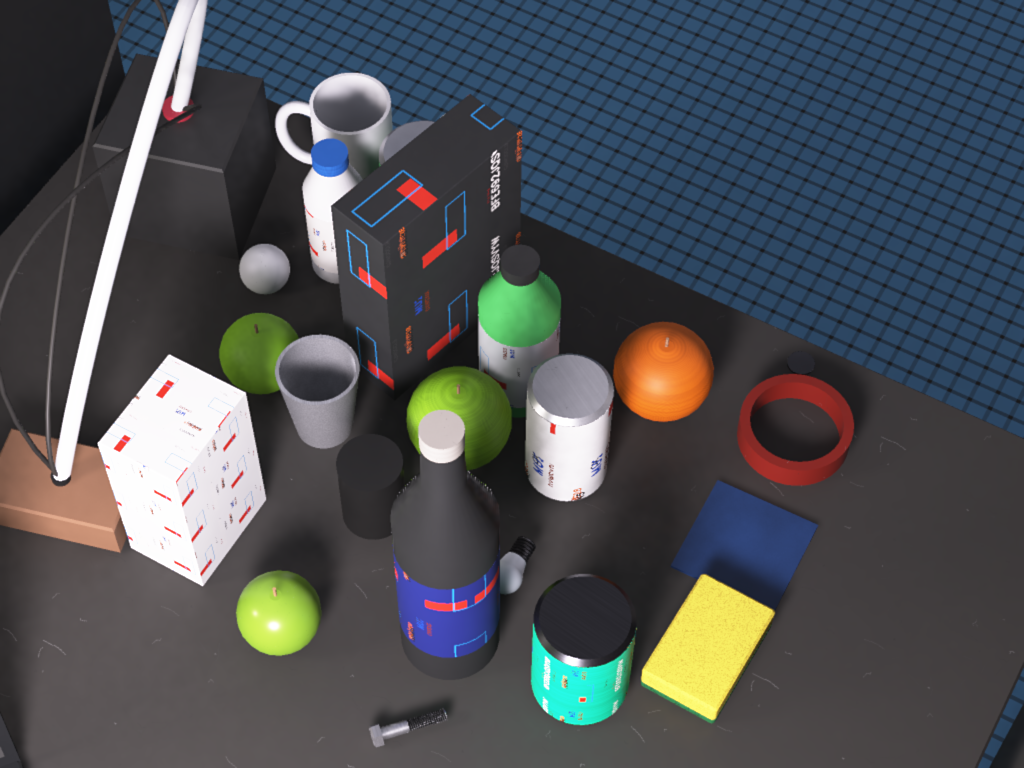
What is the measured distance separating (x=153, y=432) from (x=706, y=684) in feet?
1.473

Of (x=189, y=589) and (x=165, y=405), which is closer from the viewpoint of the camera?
(x=165, y=405)

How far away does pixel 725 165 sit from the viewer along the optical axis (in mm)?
2951

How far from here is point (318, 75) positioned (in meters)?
3.041

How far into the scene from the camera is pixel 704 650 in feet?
4.960

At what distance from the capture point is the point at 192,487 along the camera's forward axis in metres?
1.463

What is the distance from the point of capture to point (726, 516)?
160.1cm

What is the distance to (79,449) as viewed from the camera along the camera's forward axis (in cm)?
159.0

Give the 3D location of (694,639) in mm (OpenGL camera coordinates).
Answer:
(138, -193, -1517)

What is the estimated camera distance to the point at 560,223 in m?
2.891

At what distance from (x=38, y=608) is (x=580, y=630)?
0.435 m

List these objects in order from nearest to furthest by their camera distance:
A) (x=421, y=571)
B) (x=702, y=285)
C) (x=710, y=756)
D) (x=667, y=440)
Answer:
(x=421, y=571)
(x=710, y=756)
(x=667, y=440)
(x=702, y=285)

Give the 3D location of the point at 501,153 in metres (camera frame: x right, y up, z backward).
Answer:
(-0.008, 0.177, -1.539)

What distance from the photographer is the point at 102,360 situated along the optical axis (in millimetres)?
1681

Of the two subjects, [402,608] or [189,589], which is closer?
[402,608]

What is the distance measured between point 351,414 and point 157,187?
0.260 metres

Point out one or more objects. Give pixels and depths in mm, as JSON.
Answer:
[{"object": "tile", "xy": [745, 544], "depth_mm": 1587}, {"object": "can", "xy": [568, 426], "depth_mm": 1511}]

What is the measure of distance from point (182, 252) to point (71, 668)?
0.398 metres
